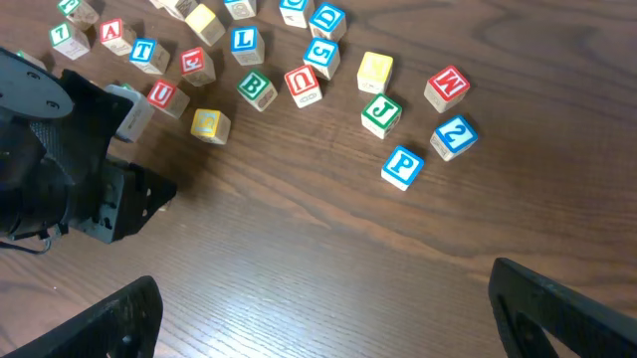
With a barrier placed midway between the blank yellow cube at x=202, y=20 and the yellow-faced cube at x=374, y=73, which side of it in the image, left or right, would the arm reach to grab the blank yellow cube at x=202, y=20?
left
In a horizontally flipped copy of this photo, is the yellow-faced cube at x=374, y=73 to the right or left of the blank yellow cube at x=202, y=20?
left
